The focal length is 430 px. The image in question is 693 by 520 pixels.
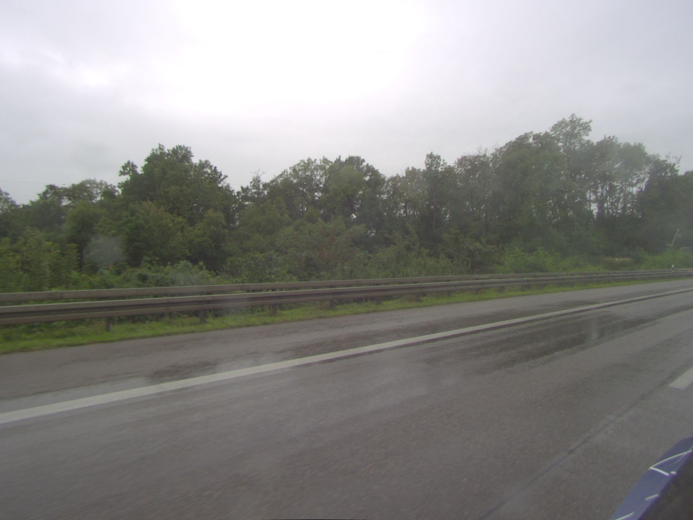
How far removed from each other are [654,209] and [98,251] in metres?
91.1

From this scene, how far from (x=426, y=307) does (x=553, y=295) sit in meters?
7.55

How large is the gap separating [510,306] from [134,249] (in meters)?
39.4

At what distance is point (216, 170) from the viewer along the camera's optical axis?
77489 millimetres

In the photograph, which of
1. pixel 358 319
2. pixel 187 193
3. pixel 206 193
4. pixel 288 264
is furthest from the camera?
pixel 206 193

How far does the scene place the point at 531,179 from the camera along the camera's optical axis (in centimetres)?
6357

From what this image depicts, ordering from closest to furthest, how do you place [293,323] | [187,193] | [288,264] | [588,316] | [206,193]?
[293,323], [588,316], [288,264], [187,193], [206,193]

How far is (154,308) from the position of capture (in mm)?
8583

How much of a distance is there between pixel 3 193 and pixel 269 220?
2432 inches

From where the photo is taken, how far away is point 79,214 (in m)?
65.4

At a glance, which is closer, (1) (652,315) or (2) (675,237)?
(1) (652,315)

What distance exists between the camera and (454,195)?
74480 millimetres

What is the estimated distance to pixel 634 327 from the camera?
9.77m

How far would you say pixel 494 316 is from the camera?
454 inches

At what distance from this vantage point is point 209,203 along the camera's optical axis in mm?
62474

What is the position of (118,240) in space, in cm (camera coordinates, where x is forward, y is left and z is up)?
(4161, 2286, 189)

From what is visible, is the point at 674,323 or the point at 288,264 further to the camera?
the point at 288,264

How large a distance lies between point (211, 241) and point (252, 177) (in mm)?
30312

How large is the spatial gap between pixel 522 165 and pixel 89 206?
67.6 m

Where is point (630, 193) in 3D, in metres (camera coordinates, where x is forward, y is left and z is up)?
(81.32, -51.24, 11.52)

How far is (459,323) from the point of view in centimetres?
1000

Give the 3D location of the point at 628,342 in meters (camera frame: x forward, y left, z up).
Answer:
(8.07, -5.03, -1.41)

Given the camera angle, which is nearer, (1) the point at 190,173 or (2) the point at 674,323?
(2) the point at 674,323
